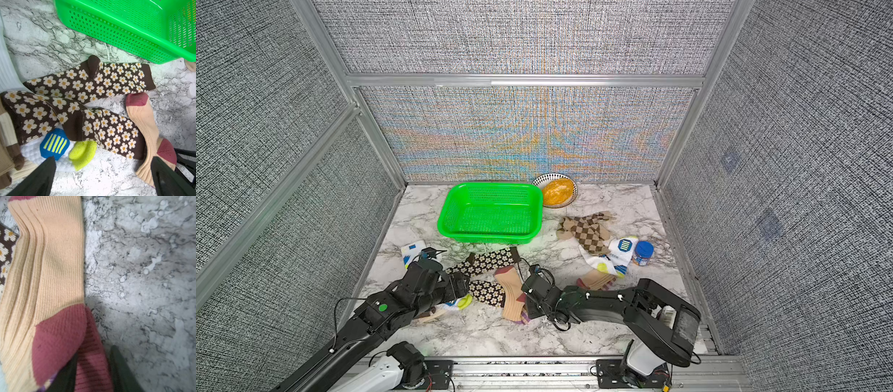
How far is point (78, 103) from me, looking through this camera? Give it in inches.
7.6 in.
Which object, the white patch sock at (53, 144) or point (44, 181), has more distance to the camera?
The white patch sock at (53, 144).
Tell me the distance from the viewpoint to point (117, 134). Give it in inches.
9.1 in.
Give me the depth of point (18, 67). Give it in inches.
8.0 in.
Point (132, 143) and point (47, 112): which of them is farther from the lens?
Point (132, 143).
Tell me the distance between the camera and point (10, 15). Give it in inches.
8.5 in.
